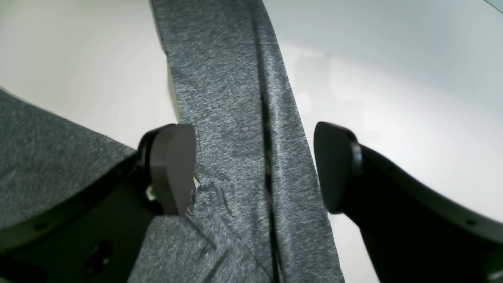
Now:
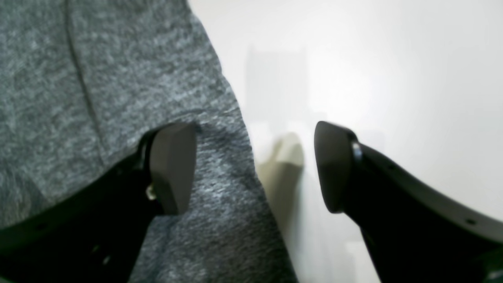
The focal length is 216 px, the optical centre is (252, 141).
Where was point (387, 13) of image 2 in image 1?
hidden
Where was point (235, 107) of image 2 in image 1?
[328, 230]
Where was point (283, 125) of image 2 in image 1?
[349, 242]
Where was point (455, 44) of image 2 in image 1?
hidden
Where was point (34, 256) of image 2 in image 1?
on the gripper
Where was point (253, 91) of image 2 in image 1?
[337, 224]
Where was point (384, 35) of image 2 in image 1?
hidden
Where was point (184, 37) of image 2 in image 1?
[312, 194]
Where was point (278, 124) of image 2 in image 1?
[346, 241]
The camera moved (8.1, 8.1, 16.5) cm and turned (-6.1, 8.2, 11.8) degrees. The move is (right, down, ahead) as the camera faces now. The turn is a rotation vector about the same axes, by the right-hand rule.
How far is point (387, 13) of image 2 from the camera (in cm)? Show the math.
Same point in image 1: hidden, so can't triangulate
Depth by eye ≈ 12.8 cm
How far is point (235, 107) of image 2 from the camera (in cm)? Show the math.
Same point in image 1: (328, 230)
Lens distortion: small
With the camera's turn undone = (328, 230) rotated by (6.1, -8.2, -11.8) degrees = (306, 188)
Shift in y = 188 - 107 = 81 px
Pixels from centre = 188 - 141 = 47 px
Depth = (focal length * move down - pixels from centre * move ahead) / shift = (216 * 8.1 - 47 * 16.5) / 81 = (1749.6 - 775.5) / 81 = 974.1 / 81 = 12.0 cm
